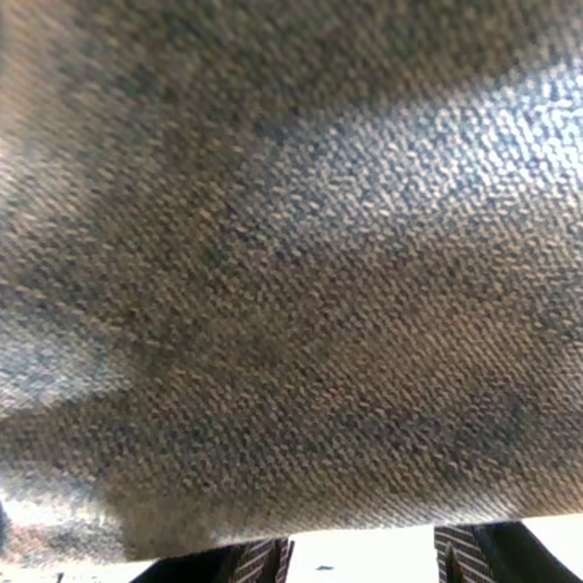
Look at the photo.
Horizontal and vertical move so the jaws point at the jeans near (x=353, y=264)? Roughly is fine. 1 mm to the left; 47 mm up
